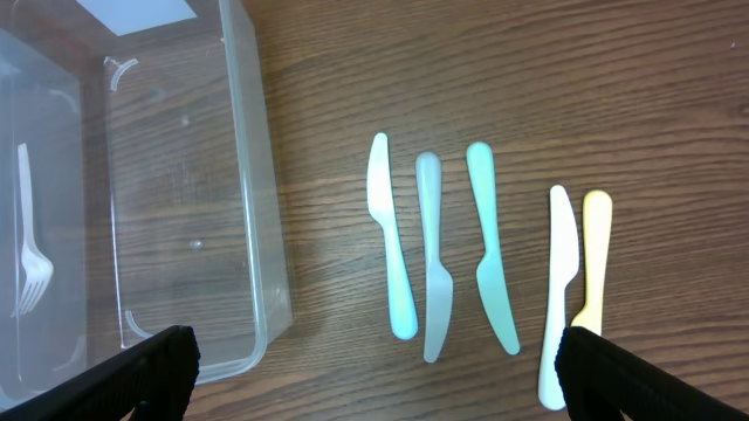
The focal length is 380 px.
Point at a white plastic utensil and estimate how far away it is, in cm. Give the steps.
Pixel: (427, 161)
Opposite edges: (430, 152), (439, 353)
Apparent size = √((439 - 430)² + (353 - 152)²) = 201 px
True size ≈ 16.9 cm
Distance = focal length × true size / apparent size = 380 × 16.9 / 201 = 32.0 cm
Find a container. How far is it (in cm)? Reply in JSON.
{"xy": [134, 116], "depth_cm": 37.1}
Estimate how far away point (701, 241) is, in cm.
30.1
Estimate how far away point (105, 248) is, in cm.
35.4
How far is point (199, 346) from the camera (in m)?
0.33
